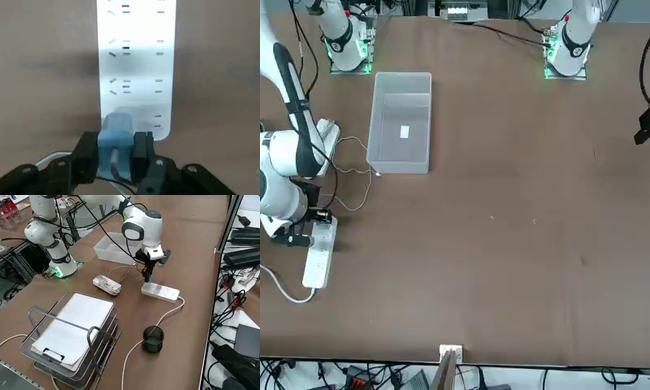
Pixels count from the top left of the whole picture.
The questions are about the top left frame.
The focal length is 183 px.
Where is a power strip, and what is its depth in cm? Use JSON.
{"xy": [137, 53], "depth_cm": 19.3}
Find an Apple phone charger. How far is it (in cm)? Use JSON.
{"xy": [116, 128], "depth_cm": 13.1}
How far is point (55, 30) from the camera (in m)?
0.200
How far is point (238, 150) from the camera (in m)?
0.248
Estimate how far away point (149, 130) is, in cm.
21.4
